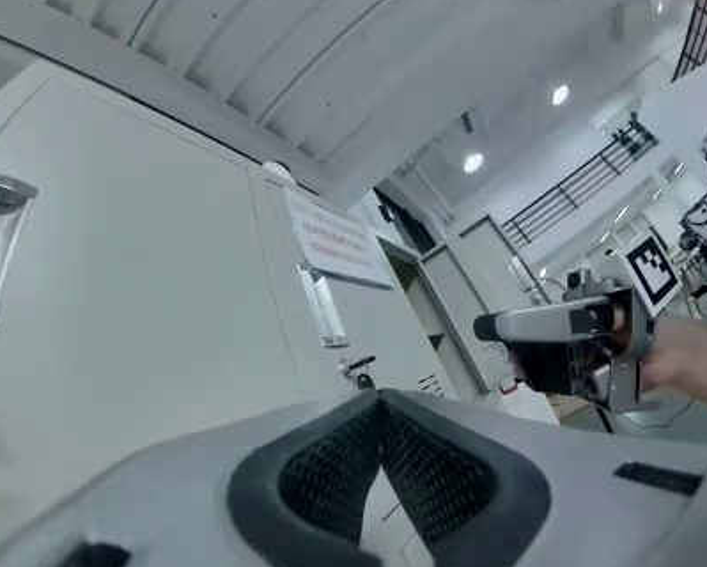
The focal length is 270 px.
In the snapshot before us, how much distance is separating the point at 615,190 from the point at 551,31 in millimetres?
6085

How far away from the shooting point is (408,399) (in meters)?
0.103

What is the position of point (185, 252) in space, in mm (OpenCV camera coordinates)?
(-135, -23, 197)

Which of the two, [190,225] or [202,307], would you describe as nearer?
[202,307]

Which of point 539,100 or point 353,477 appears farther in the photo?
point 539,100

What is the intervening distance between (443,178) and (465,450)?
6.083 meters

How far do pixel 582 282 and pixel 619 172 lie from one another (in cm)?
770.0

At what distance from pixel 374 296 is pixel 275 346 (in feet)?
0.700

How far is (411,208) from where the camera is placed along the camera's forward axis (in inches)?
211.12

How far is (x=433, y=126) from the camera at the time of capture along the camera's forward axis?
1.330 metres

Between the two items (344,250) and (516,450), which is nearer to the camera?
(516,450)

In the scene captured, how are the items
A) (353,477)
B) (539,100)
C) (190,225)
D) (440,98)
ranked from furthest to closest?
(539,100)
(440,98)
(190,225)
(353,477)

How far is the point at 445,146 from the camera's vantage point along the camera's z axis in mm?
4581

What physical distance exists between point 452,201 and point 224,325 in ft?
22.346

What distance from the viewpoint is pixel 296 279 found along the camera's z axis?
29.0cm

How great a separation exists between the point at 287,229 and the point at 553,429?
12.73 inches

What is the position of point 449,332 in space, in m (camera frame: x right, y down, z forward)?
(0.269, 0.142, 0.728)

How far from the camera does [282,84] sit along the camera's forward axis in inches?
43.42

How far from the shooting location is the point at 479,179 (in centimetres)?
576.0

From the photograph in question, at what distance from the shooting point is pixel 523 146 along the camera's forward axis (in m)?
5.092

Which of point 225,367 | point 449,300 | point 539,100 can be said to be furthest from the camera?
point 539,100

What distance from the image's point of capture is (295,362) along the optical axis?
0.227 m

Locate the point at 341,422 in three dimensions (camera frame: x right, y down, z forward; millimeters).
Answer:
(-4, 46, 84)
